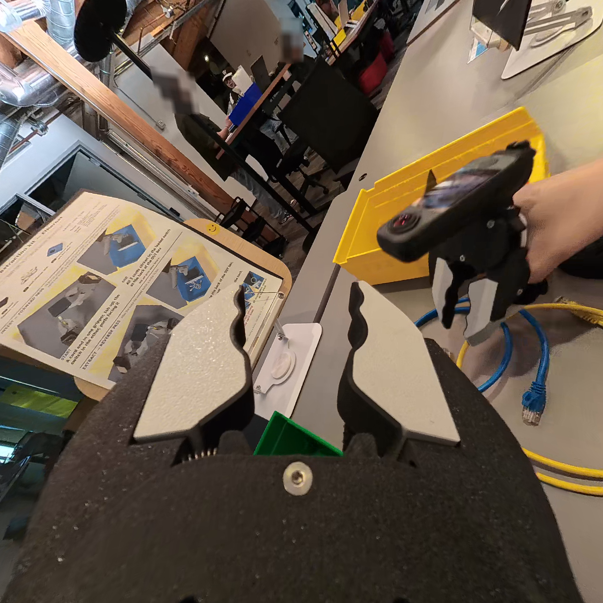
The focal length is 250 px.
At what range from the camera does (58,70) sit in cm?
212.6

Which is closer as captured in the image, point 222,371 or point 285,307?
point 222,371

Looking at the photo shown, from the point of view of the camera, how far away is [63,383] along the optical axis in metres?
4.061

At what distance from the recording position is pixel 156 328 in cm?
40.3

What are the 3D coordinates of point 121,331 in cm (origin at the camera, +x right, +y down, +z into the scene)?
(-27.4, 4.6, 38.5)

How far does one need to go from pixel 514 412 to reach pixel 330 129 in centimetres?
150.6

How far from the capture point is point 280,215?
3.487 metres

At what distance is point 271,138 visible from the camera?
3006 millimetres

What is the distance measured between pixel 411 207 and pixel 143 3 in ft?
22.108

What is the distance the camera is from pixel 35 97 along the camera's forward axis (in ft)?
7.307

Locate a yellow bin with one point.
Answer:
[408,202]

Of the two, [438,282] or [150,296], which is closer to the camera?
[438,282]

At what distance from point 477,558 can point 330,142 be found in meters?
1.597

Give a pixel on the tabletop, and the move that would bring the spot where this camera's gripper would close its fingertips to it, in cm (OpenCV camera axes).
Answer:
(424, 98), offset (44.0, -71.7, 75.9)

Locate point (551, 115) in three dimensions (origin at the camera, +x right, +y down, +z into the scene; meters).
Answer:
(0.437, -0.324, 0.441)

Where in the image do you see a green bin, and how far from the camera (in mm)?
(293,437), 386 mm

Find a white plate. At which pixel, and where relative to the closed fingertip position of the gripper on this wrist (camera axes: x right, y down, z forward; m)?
(287,359), offset (-0.031, 0.139, 0.429)

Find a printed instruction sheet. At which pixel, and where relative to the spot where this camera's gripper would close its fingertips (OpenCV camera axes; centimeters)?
(130,293), offset (-27.1, -0.4, 26.0)

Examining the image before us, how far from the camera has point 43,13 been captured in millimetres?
1921

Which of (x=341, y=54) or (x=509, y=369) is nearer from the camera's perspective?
(x=509, y=369)

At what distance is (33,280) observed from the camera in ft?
1.283

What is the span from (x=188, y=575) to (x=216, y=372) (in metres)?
0.043
